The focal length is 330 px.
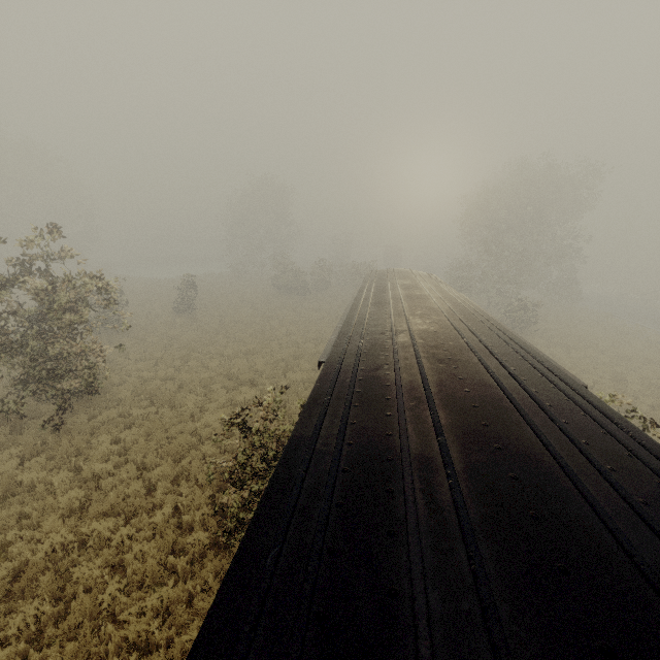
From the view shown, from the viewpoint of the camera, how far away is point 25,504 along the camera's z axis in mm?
8703

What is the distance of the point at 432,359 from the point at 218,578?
691 centimetres

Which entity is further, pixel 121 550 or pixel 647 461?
pixel 121 550

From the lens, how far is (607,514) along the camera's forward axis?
199 cm

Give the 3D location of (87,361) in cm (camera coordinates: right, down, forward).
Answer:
(-833, 108, 1131)

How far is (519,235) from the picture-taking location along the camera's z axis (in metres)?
28.1

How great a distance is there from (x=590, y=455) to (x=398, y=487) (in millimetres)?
1626

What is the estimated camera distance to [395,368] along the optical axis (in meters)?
4.16

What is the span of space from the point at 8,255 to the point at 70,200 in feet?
34.7

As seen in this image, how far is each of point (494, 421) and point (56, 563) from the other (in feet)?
32.2

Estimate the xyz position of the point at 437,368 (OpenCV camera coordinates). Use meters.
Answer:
(1.36, 0.49, 4.15)

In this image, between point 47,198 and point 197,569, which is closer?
point 197,569

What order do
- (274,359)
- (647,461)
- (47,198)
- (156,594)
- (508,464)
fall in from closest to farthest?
(508,464) → (647,461) → (156,594) → (274,359) → (47,198)

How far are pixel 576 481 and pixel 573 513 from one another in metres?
0.33

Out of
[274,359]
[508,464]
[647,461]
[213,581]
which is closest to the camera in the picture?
[508,464]

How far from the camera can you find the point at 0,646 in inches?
233

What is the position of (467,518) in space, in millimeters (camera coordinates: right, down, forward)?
(801, 1096, 1921)

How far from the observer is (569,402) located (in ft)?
12.1

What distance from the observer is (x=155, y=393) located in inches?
560

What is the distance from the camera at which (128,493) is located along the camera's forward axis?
9.19 metres

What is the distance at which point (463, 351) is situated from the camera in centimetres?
484

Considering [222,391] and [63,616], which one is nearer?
[63,616]
